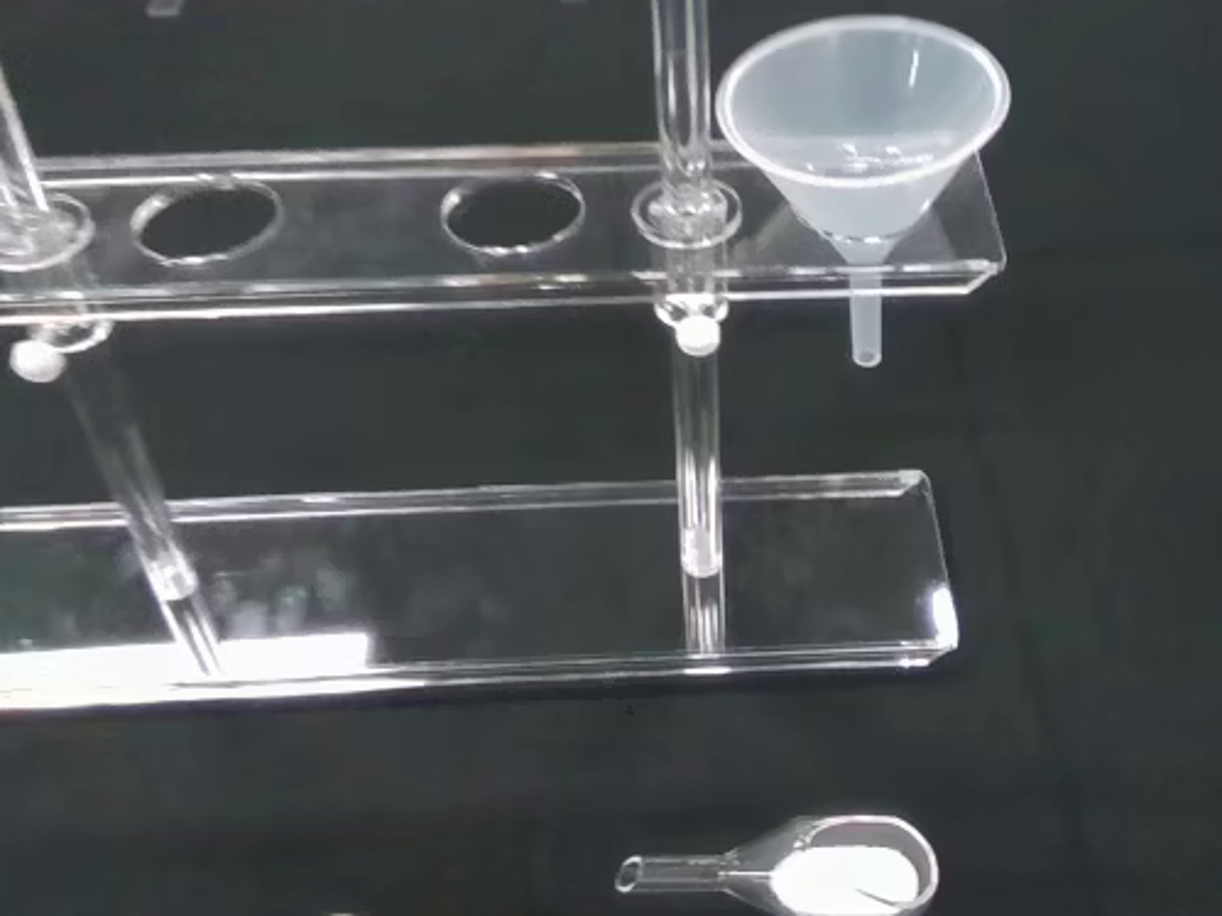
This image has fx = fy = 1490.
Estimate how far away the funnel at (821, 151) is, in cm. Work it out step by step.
Real size: about 7.3 cm
Edges: (718, 97), (928, 208)
Size in pixels = sqrt((928 - 718)^2 + (208 - 97)^2) = 238 px
Distance from the camera = focal length * real size / size in pixels = 1490 * 7.3 / 238 = 45.7 cm
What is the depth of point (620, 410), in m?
0.681
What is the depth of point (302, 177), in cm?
49.8
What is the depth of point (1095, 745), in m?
0.549
